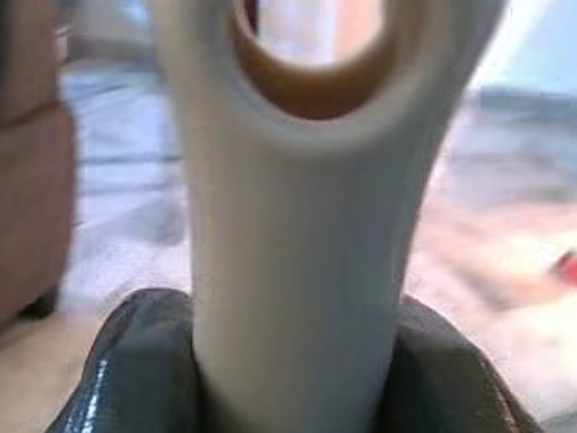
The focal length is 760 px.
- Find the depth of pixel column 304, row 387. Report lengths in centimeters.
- 6.9 cm.
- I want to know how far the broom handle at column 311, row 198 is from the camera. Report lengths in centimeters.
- 6.2 cm.
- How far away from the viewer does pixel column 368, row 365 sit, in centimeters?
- 7.1 cm.
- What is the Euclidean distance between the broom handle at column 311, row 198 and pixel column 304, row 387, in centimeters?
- 1.9 cm.
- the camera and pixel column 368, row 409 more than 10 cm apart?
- No.
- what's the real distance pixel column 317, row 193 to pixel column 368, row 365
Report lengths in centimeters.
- 1.9 cm.
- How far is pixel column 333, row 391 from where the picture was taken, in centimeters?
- 7.0 cm.
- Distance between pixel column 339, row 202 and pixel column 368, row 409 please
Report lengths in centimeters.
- 2.4 cm.
